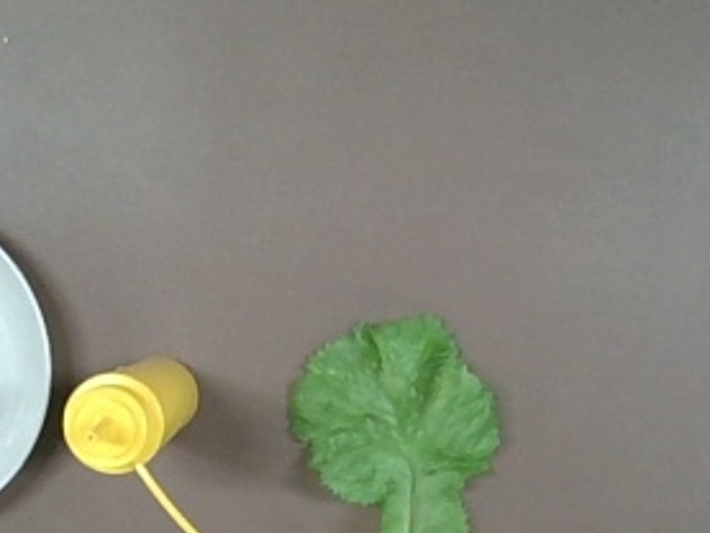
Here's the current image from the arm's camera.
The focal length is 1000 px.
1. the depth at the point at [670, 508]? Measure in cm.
It's about 59.9 centimetres away.
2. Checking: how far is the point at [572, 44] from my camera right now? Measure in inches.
23.7 inches, roughly.
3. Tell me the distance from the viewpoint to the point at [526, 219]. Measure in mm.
About 600 millimetres.
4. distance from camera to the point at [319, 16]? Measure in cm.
Depth: 59.9 centimetres.
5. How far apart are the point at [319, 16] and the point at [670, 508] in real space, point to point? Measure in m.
Looks like 0.361 metres.
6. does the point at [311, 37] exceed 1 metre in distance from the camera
No.
